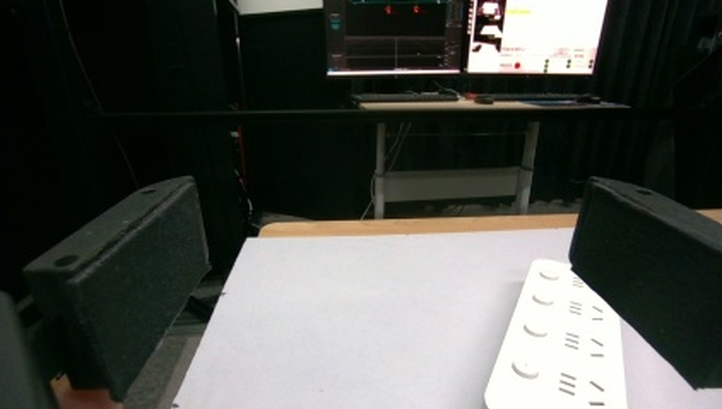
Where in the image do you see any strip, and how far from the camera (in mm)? x=563, y=341, 241 mm
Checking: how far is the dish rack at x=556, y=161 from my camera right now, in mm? No dish rack in view.
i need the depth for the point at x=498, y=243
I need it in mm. 456 mm.
